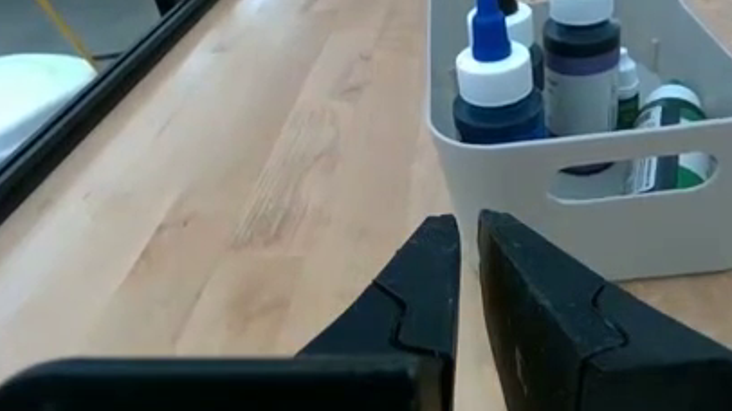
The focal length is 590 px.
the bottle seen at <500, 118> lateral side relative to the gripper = Right
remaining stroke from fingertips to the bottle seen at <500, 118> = 4.2 in
